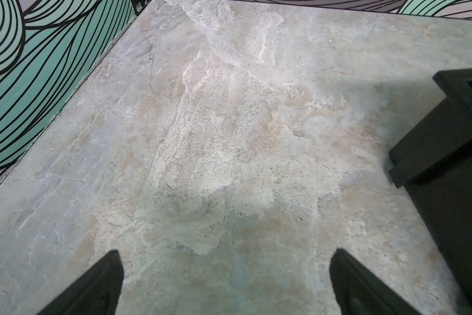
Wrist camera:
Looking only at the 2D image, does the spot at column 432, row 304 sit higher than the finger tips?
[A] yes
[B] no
[B] no
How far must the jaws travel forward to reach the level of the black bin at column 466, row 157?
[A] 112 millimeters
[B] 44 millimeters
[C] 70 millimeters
[B] 44 millimeters
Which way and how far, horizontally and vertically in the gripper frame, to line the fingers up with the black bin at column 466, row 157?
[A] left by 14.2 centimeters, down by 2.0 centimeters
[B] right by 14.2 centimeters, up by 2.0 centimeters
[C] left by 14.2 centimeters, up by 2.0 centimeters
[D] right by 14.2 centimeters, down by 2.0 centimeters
[B] right by 14.2 centimeters, up by 2.0 centimeters
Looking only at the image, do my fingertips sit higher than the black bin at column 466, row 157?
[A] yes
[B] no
[B] no
